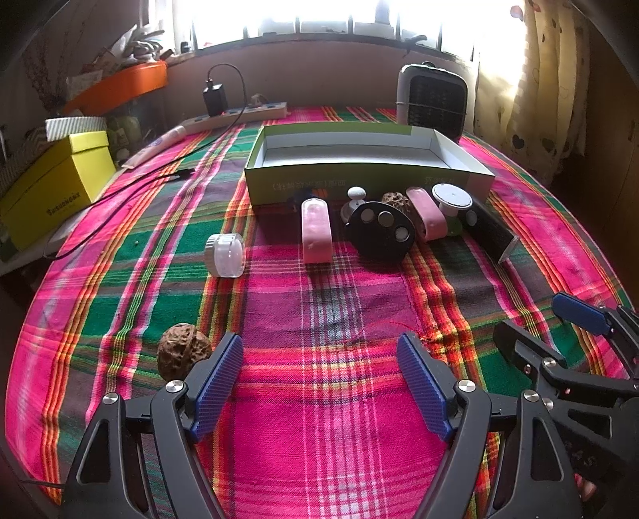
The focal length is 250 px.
the spot at pixel [227, 267] distance from viewpoint	14 cm
the spot at pixel [511, 376] camera depth	10 cm
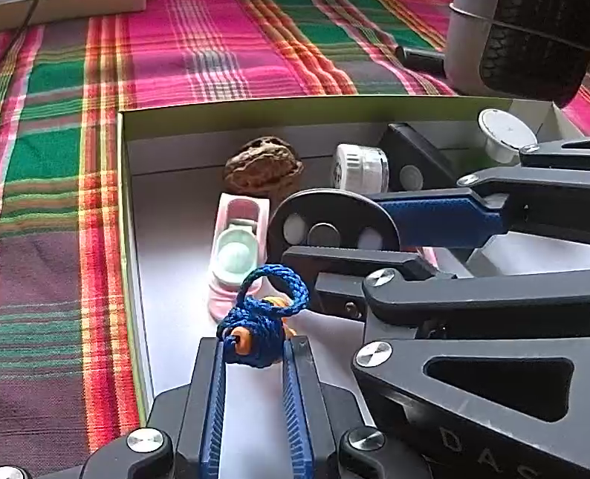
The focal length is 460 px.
the spot at pixel [178, 468] distance from viewpoint	7 cm
the spot at pixel [122, 171] camera depth	15 cm
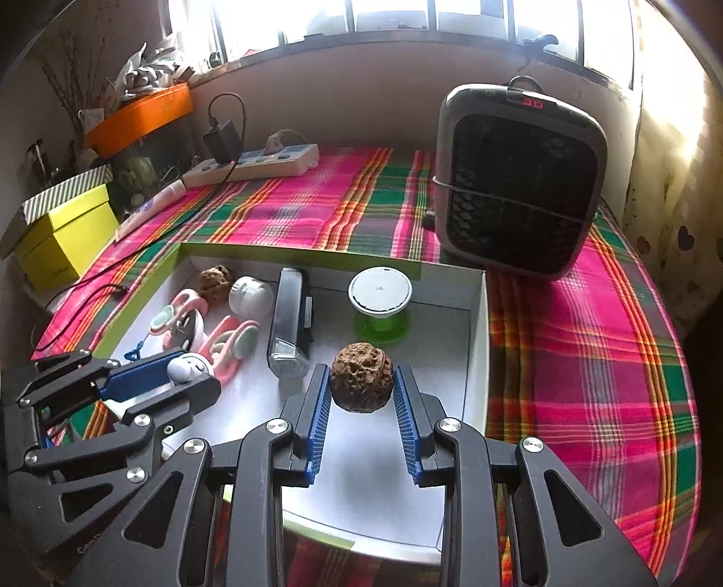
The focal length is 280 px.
the spot at pixel [279, 294] distance from viewpoint	16 cm
the spot at pixel [345, 342] camera depth	17 cm
